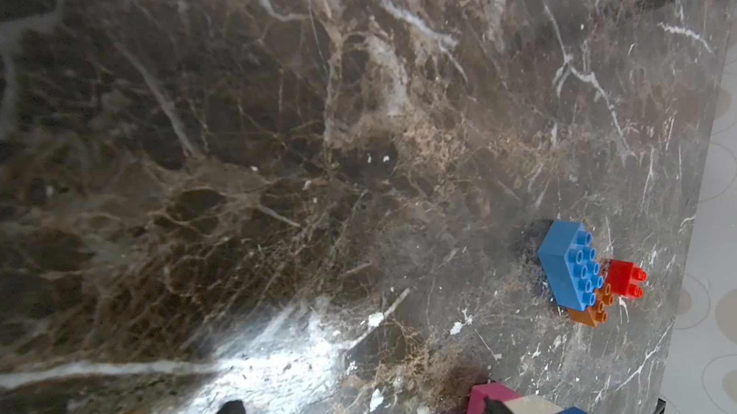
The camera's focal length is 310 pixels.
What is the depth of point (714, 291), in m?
0.545
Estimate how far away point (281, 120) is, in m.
0.111
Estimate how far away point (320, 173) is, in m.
0.122
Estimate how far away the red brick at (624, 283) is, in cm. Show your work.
Physical size: about 3.3 cm
Opposite edges: (621, 296), (629, 262)
Size in pixels = sqrt((629 - 621)^2 + (296 - 262)^2) = 35 px
Distance from the camera = focal length * physical size / size in pixels = 310 * 3.3 / 35 = 29.2 cm
